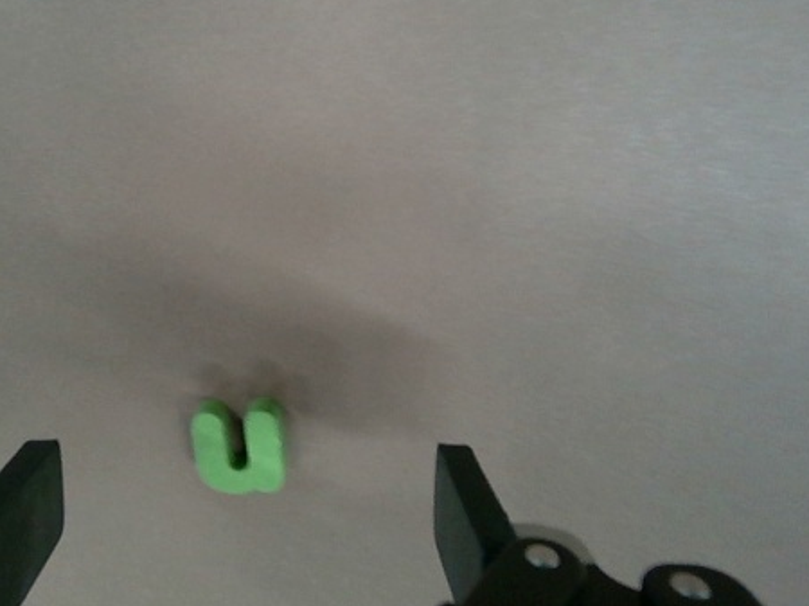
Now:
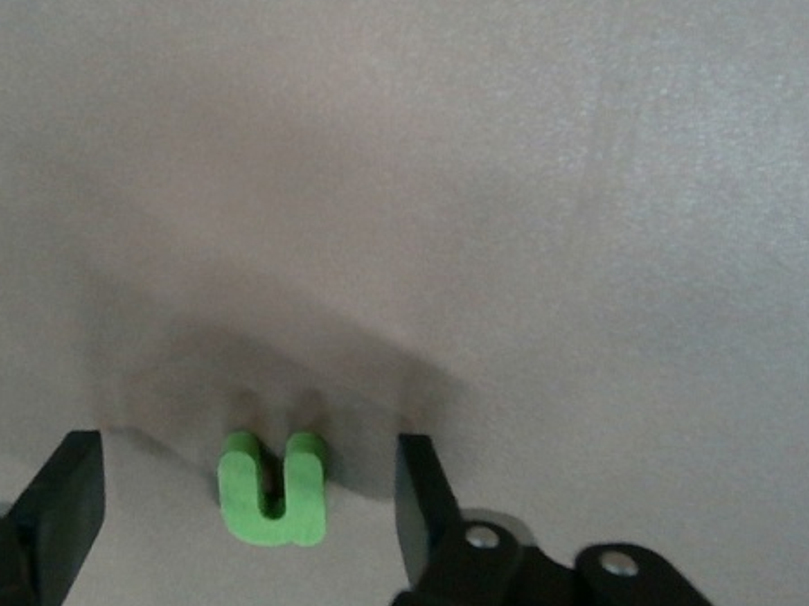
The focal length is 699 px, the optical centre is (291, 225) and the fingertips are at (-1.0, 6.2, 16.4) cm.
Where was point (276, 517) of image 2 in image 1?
[241, 469]
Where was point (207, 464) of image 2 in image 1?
[182, 422]
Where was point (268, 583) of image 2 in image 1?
[235, 523]
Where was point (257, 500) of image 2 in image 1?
[225, 455]
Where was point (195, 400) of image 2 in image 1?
[167, 368]
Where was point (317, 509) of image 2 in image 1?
[276, 462]
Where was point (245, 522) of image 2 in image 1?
[215, 474]
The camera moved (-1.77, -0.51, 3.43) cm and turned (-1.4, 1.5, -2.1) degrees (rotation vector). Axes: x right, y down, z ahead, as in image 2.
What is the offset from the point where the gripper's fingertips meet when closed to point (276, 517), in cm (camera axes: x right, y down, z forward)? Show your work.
In image 1: (241, 469)
Lens distortion: small
With the camera's turn undone = (241, 469) rotated by (1.4, -1.5, 2.1) degrees = (214, 448)
Shift in y = 448 − 517 = -69 px
Pixels from centre = 448 − 225 = 223 px
Depth = (focal length × move down − pixels from centre × move ahead) ÷ shift = (699 × (-0.51) − 223 × 3.43) ÷ (-69) = (-356.49 − 764.89) ÷ (-69) = -1121.38 ÷ (-69) = 16.3 cm
Right of the camera = (x − centre x) × depth ÷ focal length = (276 − 291) × 16.3 ÷ 699 = -0.3 cm
Down from the camera = (y − centre y) × depth ÷ focal length = (517 − 225) × 16.3 ÷ 699 = 6.8 cm
From the fingertips = (right, down, depth) − fingertips = (-0.3, 6.8, 16.3) − (-1.0, 6.2, 16.4) = (0.7, 0.6, -0.1) cm
Between the fingers? yes
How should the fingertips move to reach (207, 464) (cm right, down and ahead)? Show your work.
In image 1: (182, 422)
Lens distortion: small
With the camera's turn undone = (182, 422) rotated by (1.4, -1.5, 2.1) degrees = (157, 400)
Shift in y = 400 − 464 = -64 px
Pixels from centre = 400 − 225 = 175 px
Depth = (focal length × move down − pixels from centre × move ahead) ÷ shift = (699 × (-0.51) − 175 × 3.43) ÷ (-64) = (-356.49 − 600.25) ÷ (-64) = -956.74 ÷ (-64) = 14.9 cm
Right of the camera = (x − centre x) × depth ÷ focal length = (207 − 291) × 14.9 ÷ 699 = -1.8 cm
Down from the camera = (y − centre y) × depth ÷ focal length = (464 − 225) × 14.9 ÷ 699 = 5.1 cm
From the fingertips = (right, down, depth) − fingertips = (-1.8, 5.1, 14.9) − (-1.0, 6.2, 16.4) = (-0.8, -1.1, -1.5) cm
Between the fingers? maybe
